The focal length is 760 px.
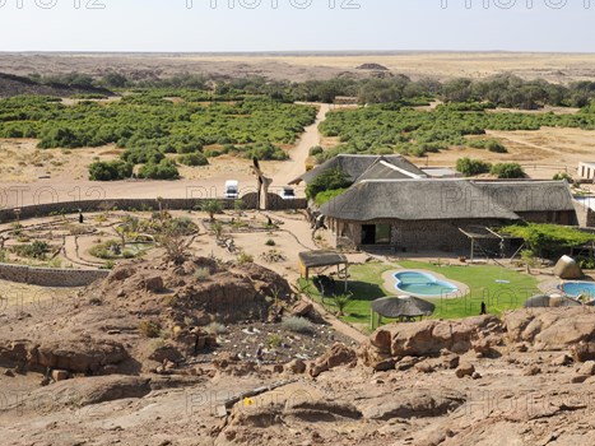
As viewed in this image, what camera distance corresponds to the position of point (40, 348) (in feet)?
54.6

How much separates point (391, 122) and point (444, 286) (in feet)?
161

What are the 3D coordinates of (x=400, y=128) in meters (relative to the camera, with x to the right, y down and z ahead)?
(9.30, -8.55, 68.34)

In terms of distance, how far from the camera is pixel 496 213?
2967 cm

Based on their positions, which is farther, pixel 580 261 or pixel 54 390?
pixel 580 261

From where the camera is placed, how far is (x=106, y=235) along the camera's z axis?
31312 millimetres

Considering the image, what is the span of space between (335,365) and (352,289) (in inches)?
347

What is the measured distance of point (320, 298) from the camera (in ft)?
77.2

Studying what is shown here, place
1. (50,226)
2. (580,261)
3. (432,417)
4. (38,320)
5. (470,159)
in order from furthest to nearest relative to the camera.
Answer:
1. (470,159)
2. (50,226)
3. (580,261)
4. (38,320)
5. (432,417)

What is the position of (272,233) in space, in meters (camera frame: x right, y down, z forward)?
(-1.09, 0.46, 32.40)

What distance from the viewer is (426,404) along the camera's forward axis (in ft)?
37.1

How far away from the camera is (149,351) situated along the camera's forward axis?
17619 mm

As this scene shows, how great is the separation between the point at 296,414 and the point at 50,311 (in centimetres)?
1202

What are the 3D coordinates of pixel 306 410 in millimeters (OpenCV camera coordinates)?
(135, 2850, 11470)

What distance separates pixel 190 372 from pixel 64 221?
19.3m

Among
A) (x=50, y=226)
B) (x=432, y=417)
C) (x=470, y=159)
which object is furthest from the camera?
(x=470, y=159)

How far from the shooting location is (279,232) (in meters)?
32.6

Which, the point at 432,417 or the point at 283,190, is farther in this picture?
the point at 283,190

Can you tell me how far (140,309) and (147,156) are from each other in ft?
108

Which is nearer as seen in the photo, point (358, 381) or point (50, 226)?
point (358, 381)

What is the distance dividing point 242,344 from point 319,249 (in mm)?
11191

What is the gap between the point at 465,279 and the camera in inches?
1007

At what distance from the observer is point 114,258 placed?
90.8 ft
